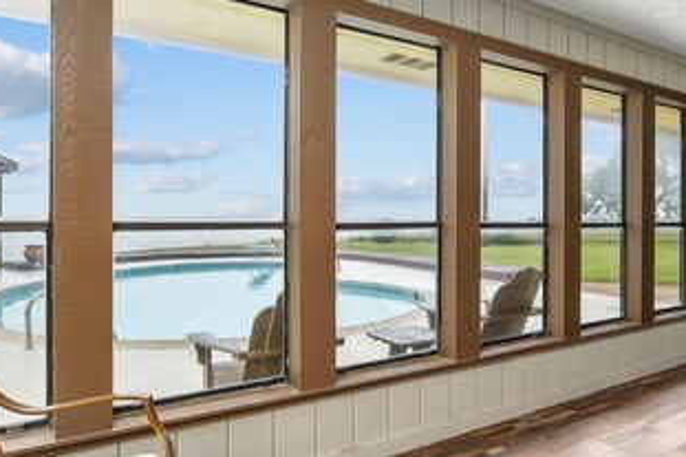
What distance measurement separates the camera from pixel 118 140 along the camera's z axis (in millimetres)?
2629

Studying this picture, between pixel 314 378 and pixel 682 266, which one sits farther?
pixel 682 266

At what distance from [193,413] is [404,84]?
217cm

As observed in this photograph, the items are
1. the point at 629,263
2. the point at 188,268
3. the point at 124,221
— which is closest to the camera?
the point at 124,221

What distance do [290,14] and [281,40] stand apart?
0.14 meters

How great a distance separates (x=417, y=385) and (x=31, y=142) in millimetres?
2169

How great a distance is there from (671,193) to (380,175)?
125 inches

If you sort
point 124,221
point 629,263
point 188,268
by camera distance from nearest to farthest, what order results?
point 124,221 < point 188,268 < point 629,263

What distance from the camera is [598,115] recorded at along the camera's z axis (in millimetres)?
4329

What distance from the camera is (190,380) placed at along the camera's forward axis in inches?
112

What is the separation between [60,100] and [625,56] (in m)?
3.90

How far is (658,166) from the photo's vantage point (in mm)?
4696

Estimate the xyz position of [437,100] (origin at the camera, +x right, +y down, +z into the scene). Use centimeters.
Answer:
(61, -79, 341)

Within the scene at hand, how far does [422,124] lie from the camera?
3443mm

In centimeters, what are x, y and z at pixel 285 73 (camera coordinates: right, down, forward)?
(-26, -79, 294)

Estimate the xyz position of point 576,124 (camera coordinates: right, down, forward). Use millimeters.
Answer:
(1672, -736, 3770)

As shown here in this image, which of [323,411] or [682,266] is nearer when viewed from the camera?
[323,411]

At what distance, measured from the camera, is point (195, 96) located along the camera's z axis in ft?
9.54

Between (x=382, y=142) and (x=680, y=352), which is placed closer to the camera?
(x=382, y=142)

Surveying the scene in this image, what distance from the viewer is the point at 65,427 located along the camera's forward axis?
7.69 feet

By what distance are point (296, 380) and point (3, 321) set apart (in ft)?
4.04

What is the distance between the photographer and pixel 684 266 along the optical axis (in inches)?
191

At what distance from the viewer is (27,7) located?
250cm
